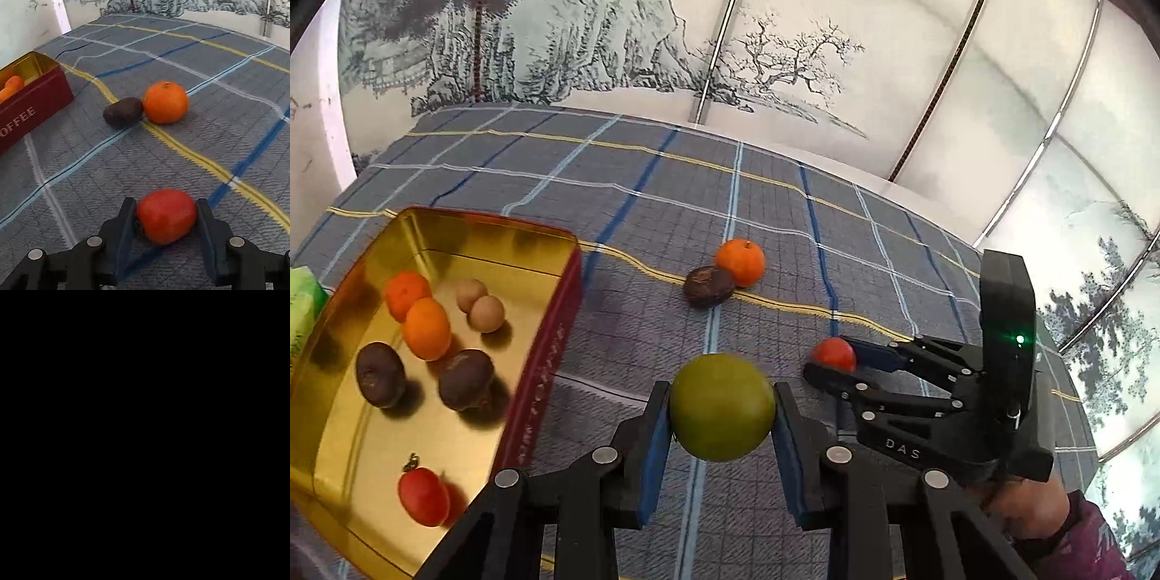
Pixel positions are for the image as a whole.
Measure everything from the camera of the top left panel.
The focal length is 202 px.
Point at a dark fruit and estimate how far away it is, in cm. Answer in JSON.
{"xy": [123, 116], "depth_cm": 16.9}
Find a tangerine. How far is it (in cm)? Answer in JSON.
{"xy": [165, 102], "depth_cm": 16.7}
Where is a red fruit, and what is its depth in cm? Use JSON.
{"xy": [166, 215], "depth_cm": 10.1}
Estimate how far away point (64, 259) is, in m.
0.065
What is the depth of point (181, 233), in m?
0.104
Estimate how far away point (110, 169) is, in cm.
15.7
